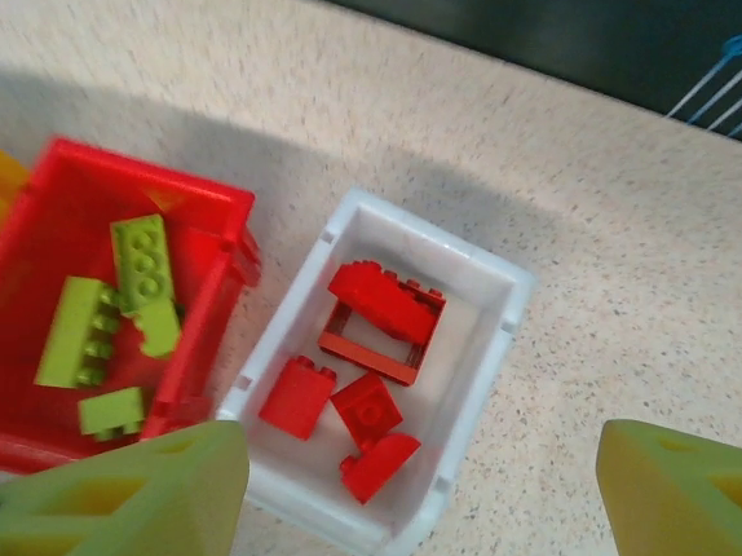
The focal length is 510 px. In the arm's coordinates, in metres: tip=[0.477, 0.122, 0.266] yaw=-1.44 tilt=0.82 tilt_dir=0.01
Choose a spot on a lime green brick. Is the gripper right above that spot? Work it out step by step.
Lime green brick: pixel (85, 320)
Spot straight below the gripper: (375, 444)
Gap right in the image ≈ -0.172 m
Gap up in the image ≈ 0.069 m
Image right, in the arm's axes = (cos(yaw), sin(yaw)) = (cos(-1.44), sin(-1.44)) = (0.130, -0.991)
Image up, in the arm's axes = (-sin(yaw), cos(yaw)) = (0.991, 0.130)
Move = gap right * image right + gap up * image up = -0.172 * (0.130, -0.991) + 0.069 * (0.991, 0.130) = (0.046, 0.179) m
New position = tip + move = (0.477, 0.122) + (0.046, 0.179) = (0.523, 0.301) m
Distance to move = sqrt(0.046^2 + 0.179^2) = 0.185 m
Lined up (within 0.02 m)? 0.185 >= 0.02, so no
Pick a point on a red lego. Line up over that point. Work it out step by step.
Red lego: pixel (301, 391)
Spot straight below the gripper: (375, 444)
Gap right in the image ≈ -0.043 m
Gap up in the image ≈ 0.030 m
Image right, in the arm's axes = (cos(yaw), sin(yaw)) = (cos(-1.44), sin(-1.44)) = (0.130, -0.991)
Image up, in the arm's axes = (-sin(yaw), cos(yaw)) = (0.991, 0.130)
Move = gap right * image right + gap up * image up = -0.043 * (0.130, -0.991) + 0.030 * (0.991, 0.130) = (0.024, 0.047) m
New position = tip + move = (0.477, 0.122) + (0.024, 0.047) = (0.501, 0.169) m
Distance to move = sqrt(0.024^2 + 0.047^2) = 0.053 m
Lined up to begin with (within 0.02 m)? 0.053 >= 0.02, so no
